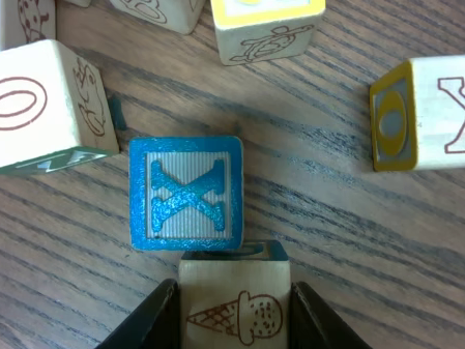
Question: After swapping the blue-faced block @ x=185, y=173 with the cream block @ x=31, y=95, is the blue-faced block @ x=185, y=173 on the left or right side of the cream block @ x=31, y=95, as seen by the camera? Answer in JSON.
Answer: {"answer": "left"}

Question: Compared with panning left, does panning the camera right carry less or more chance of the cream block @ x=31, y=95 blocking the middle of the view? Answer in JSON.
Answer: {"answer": "less"}

